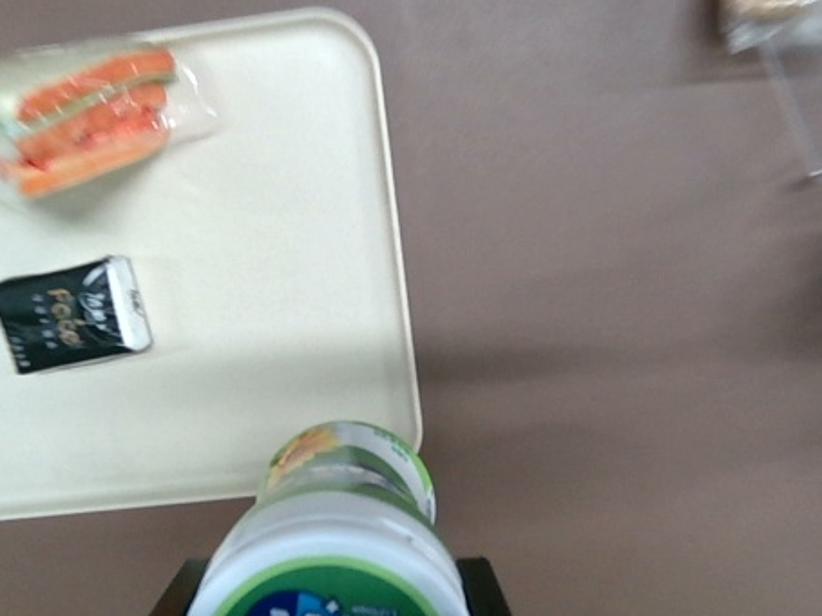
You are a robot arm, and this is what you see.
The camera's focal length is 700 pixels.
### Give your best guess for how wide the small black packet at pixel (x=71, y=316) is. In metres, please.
0.051 m

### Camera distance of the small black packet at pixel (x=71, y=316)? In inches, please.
15.3 in

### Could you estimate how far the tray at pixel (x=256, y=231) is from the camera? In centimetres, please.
40.3 cm

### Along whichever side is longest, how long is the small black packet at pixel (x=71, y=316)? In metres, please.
0.077 m

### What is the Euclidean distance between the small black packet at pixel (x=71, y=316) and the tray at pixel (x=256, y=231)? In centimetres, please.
11.3 cm

